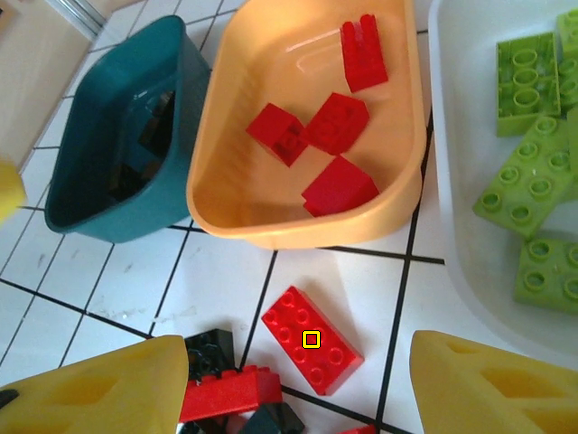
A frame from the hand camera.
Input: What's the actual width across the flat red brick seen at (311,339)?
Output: about 31 mm
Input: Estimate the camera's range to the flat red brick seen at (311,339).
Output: about 213 mm
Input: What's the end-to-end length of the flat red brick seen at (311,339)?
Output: about 65 mm
